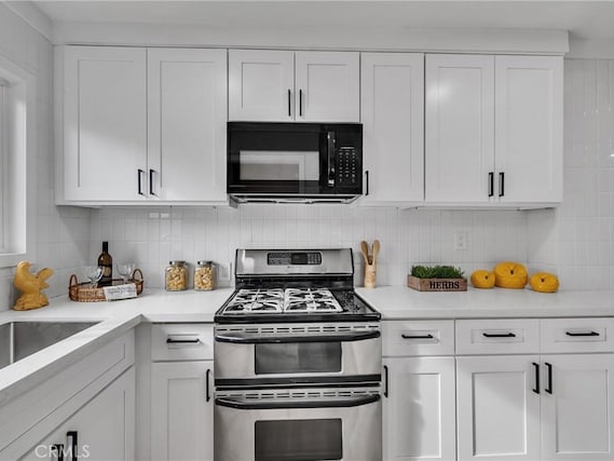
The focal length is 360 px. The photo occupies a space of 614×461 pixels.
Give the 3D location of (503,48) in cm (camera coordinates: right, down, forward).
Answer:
(106, -99, 200)

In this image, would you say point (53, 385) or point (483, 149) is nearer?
point (53, 385)

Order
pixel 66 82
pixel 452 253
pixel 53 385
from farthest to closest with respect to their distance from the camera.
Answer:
pixel 452 253 > pixel 66 82 > pixel 53 385

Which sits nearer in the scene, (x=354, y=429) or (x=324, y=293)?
(x=354, y=429)

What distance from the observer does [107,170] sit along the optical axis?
1.87 m

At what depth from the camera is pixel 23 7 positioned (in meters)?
1.64

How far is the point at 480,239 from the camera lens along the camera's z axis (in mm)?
2373

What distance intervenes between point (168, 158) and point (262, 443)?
1439 mm

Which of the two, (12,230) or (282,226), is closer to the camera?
(12,230)

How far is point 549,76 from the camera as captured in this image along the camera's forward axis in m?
2.03

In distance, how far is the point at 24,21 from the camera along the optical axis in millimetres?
1672

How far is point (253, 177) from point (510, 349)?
1494 millimetres

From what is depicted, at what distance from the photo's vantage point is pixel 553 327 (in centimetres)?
173

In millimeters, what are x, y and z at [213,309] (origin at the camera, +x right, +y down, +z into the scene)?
(-432, 362, 1663)

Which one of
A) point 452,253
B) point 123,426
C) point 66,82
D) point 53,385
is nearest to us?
point 53,385

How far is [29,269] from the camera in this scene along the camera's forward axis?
5.55 ft

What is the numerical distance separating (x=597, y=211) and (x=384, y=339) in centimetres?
160

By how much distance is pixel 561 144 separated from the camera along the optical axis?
2.03 meters

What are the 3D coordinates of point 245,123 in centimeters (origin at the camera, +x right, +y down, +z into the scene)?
(-32, -56, 190)

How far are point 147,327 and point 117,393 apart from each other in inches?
11.1

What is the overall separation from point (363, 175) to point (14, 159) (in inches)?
67.0

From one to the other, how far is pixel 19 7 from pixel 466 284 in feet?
8.78

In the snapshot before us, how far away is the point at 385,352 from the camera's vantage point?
168 centimetres
